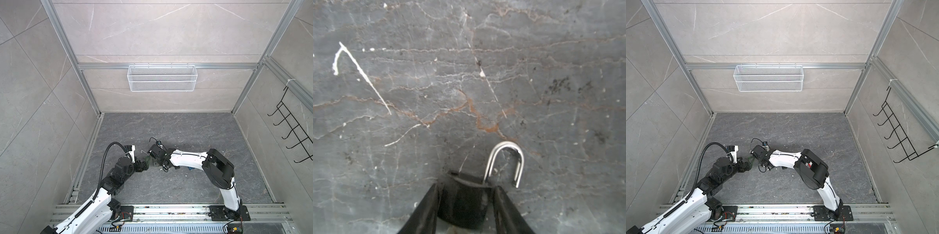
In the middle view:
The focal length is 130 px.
1. How far from the camera would you say the small black padlock at <463, 208> is in centimetres?
Approximately 8.3 cm.
2. Sideways move to line up with the small black padlock at <463, 208>, please. (Unit: centimetres)
Left 0.1 cm.
